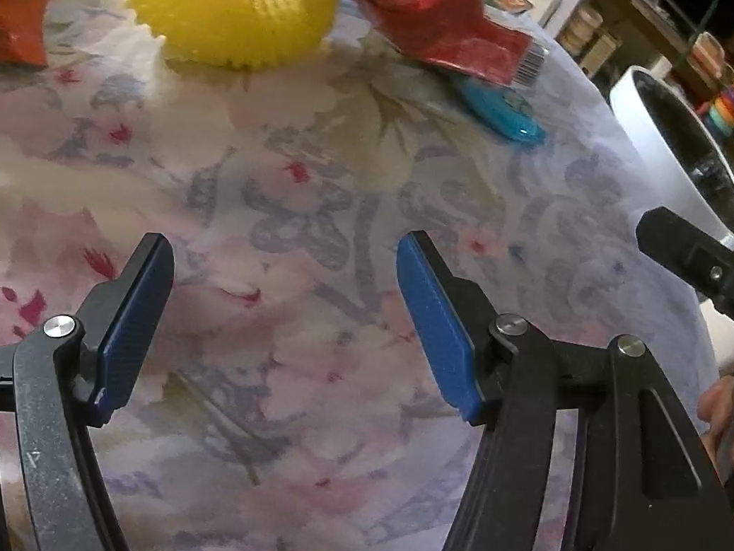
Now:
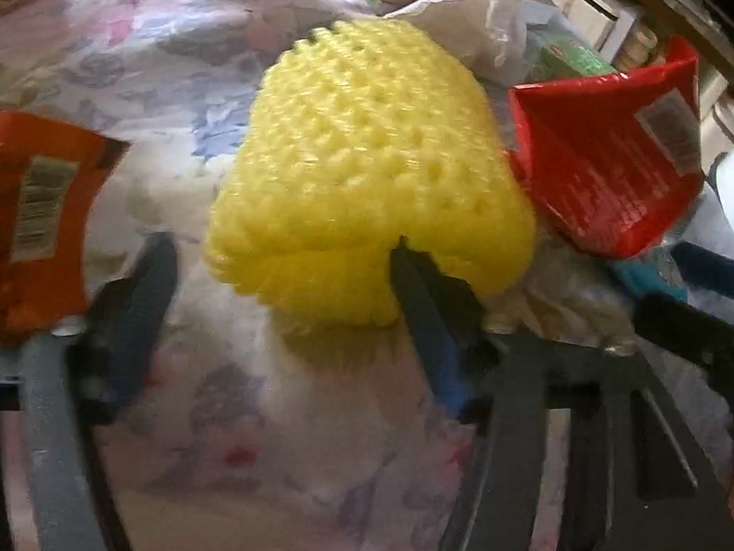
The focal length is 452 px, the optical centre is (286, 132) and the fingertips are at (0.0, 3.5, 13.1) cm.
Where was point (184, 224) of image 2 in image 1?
[115, 8]
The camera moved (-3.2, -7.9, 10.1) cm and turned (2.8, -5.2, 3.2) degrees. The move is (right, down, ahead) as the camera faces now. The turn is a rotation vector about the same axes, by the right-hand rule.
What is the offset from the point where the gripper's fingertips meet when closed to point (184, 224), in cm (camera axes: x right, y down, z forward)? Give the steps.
Match in image 1: (115, 8)
Lens distortion: too large to triangulate
Estimated depth ≈ 14.0 cm
Right of the camera ≈ -3.2 cm
Down from the camera ≈ 3.0 cm
Offset = (right, down, depth) - fingertips = (-3.2, 3.0, 14.0) - (0.0, 3.5, 13.1) = (-3.2, -0.5, 0.9) cm
Would the fingertips close on that exact spot? maybe
